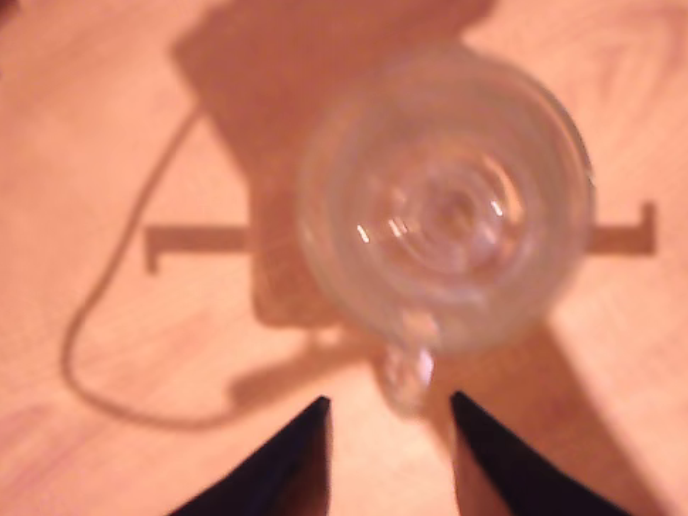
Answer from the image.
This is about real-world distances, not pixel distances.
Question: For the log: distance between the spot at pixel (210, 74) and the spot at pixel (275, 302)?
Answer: about 96 mm

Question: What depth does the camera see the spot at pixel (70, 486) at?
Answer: about 282 mm

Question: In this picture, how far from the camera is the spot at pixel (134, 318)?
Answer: about 274 mm

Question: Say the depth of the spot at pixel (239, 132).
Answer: about 264 mm

